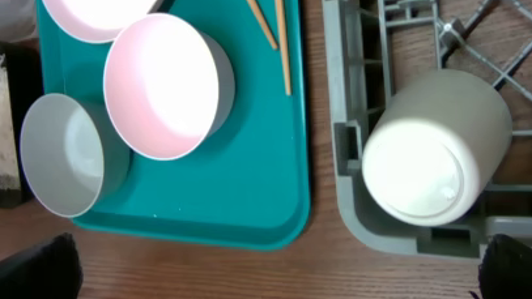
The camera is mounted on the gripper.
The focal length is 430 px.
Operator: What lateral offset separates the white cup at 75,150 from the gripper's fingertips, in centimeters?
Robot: 22.3 centimeters left
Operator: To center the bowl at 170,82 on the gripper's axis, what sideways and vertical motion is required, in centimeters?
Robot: 10.1 centimeters left, 7.5 centimeters down
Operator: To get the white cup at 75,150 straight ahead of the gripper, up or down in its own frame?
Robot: Down
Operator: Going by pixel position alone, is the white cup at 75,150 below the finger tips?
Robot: No
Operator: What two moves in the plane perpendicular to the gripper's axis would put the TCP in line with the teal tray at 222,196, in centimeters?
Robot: 5.2 centimeters left, 16.7 centimeters down
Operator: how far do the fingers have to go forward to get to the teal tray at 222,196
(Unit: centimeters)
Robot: Approximately 24.2 centimeters
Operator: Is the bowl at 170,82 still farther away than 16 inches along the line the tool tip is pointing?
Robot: No
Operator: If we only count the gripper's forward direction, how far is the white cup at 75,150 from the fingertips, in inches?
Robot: Approximately 12.6 inches
